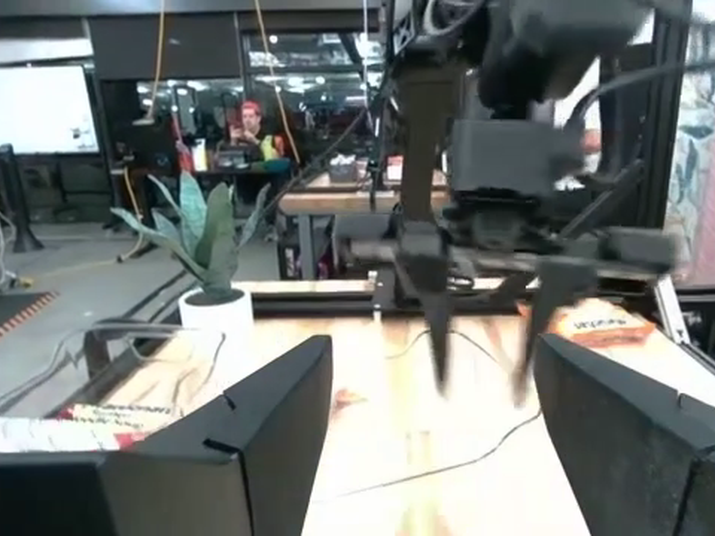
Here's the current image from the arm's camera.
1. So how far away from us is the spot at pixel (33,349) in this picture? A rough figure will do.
100 inches
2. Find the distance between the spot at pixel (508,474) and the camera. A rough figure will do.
17 inches
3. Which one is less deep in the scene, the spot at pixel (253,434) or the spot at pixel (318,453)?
the spot at pixel (253,434)
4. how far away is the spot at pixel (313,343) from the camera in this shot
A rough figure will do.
4 inches
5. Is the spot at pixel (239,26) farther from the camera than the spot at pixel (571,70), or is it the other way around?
the spot at pixel (239,26)
